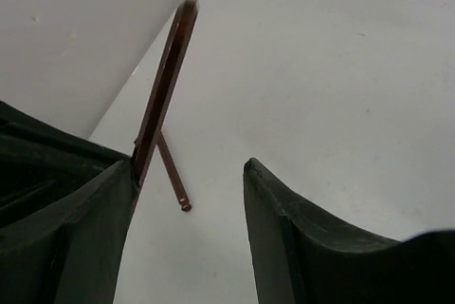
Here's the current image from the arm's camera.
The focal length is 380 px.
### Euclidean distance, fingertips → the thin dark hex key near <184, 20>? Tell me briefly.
Approximately 59 millimetres.

